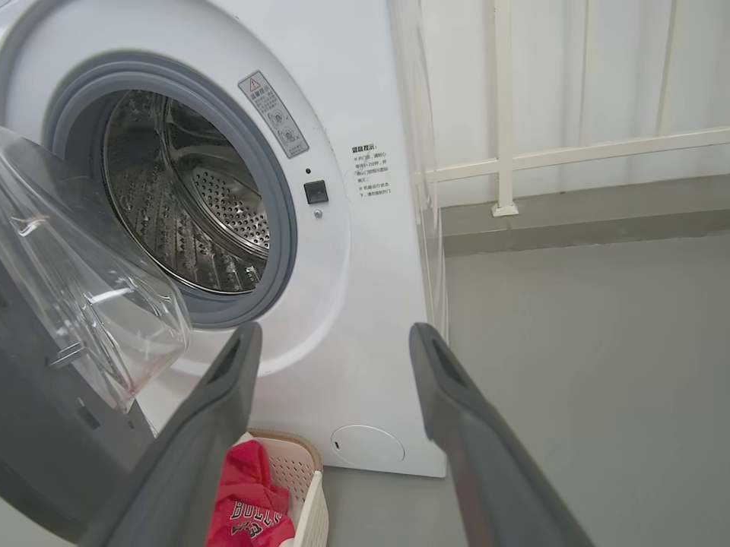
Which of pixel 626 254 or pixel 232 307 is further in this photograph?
pixel 626 254

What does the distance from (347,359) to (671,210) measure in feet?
3.130

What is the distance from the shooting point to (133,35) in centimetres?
30.8

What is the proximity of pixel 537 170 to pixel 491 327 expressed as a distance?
538mm

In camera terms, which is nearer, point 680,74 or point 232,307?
point 232,307

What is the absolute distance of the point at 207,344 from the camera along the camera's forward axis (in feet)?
1.584

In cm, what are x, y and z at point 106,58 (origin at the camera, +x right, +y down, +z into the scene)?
(-24.4, -20.5, 32.2)

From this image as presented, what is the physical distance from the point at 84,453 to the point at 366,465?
41.3 cm

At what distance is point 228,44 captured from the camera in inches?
11.86

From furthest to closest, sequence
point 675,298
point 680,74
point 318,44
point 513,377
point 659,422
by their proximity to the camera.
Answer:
point 680,74
point 675,298
point 513,377
point 659,422
point 318,44

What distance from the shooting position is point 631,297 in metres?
0.799

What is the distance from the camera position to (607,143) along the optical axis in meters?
0.976

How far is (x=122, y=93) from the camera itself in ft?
1.251

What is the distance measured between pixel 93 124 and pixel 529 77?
3.087ft

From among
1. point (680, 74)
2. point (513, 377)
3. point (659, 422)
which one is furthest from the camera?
point (680, 74)

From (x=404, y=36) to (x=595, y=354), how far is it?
2.043 feet

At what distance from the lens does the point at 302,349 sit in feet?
1.463

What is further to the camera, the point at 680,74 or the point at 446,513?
the point at 680,74

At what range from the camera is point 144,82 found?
0.324 m

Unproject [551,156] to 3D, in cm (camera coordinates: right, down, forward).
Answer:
(47.2, -29.5, 98.8)

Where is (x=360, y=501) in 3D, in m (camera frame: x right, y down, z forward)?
(-0.006, 0.313, 0.505)

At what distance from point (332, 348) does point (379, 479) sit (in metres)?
0.237

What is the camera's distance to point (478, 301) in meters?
0.845
